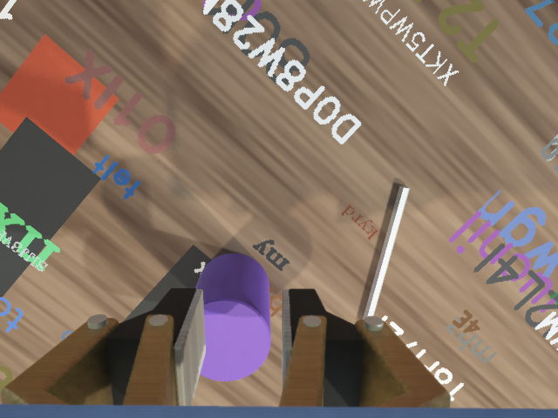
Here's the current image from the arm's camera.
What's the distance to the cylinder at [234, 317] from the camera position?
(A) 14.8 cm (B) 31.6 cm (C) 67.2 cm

A

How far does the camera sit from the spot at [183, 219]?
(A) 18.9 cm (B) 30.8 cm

A

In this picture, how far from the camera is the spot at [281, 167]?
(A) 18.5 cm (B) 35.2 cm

A

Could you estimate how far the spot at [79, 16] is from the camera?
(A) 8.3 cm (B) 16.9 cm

B

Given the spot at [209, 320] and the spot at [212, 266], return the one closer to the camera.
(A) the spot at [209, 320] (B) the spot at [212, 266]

A

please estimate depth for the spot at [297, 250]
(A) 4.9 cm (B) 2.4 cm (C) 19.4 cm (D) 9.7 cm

C

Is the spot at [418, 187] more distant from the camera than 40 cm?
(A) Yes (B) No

B

